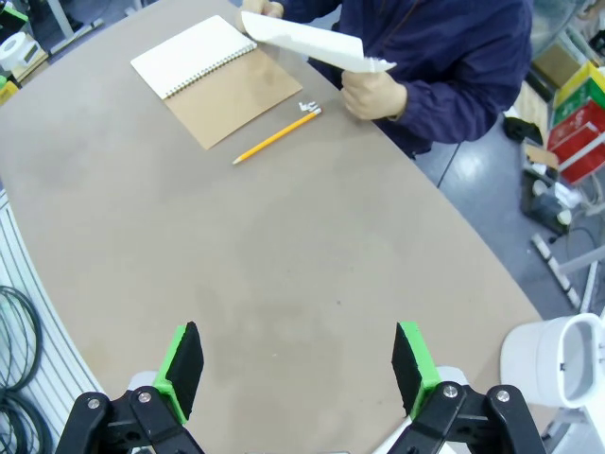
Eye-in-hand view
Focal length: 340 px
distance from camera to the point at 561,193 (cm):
136
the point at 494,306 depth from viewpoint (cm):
49
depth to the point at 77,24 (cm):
168
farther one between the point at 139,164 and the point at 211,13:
point at 211,13
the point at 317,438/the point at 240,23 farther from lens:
point at 240,23
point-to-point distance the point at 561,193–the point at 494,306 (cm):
134
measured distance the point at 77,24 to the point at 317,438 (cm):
266
